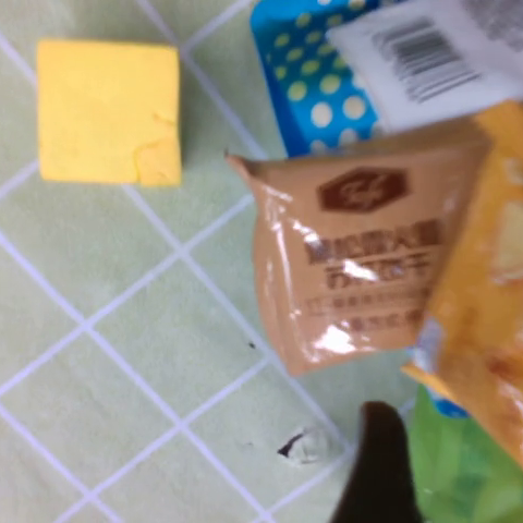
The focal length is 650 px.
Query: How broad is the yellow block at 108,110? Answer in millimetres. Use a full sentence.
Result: The breadth of the yellow block at 108,110 is about 35 mm.
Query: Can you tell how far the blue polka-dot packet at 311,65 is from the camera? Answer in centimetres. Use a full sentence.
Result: The camera sees the blue polka-dot packet at 311,65 at a depth of 18.0 cm.
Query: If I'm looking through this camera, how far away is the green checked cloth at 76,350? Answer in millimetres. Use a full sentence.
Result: From the viewpoint of this photo, the green checked cloth at 76,350 is 216 mm away.
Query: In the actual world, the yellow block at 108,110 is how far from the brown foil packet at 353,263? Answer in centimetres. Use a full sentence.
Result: The actual distance between the yellow block at 108,110 and the brown foil packet at 353,263 is close to 7.4 cm.
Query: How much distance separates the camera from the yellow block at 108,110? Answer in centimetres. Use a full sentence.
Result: The depth of the yellow block at 108,110 is 16.9 cm.
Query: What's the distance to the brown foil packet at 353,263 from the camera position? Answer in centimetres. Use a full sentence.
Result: Measured from the camera, the brown foil packet at 353,263 is 15.5 cm away.
